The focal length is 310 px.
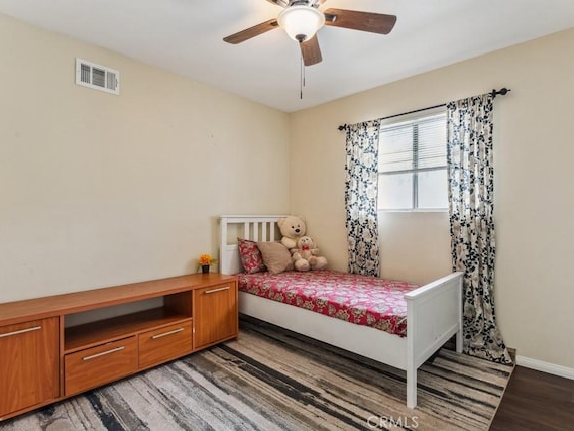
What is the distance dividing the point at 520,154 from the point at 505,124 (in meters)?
0.27

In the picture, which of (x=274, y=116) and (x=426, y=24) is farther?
(x=274, y=116)

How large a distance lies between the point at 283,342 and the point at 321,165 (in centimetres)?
207

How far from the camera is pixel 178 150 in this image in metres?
3.03

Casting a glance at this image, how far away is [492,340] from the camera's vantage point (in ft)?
8.05

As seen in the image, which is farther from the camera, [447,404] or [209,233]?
[209,233]

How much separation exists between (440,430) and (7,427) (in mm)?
2373

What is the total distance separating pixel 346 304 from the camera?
2.23 m

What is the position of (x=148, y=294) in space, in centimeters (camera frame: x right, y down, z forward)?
(-102, 58, 232)

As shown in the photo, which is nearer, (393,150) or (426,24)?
(426,24)

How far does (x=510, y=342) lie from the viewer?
2422mm

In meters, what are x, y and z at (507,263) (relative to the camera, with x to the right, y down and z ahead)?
(1.78, 0.39, 2.43)

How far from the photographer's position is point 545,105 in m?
2.29

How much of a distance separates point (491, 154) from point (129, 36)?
3025 millimetres

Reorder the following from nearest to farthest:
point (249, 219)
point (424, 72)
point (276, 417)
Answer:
1. point (276, 417)
2. point (424, 72)
3. point (249, 219)

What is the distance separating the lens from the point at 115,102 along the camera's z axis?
2633 mm

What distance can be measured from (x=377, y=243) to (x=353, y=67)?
1725 mm

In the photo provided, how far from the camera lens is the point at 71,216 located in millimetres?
2406

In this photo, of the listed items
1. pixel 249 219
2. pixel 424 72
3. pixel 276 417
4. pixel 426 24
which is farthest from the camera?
pixel 249 219

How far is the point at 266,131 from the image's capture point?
3.90 m

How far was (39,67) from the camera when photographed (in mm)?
2281

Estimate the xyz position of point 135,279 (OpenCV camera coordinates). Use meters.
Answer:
(-1.32, 0.56, 2.73)

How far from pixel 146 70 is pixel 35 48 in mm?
787
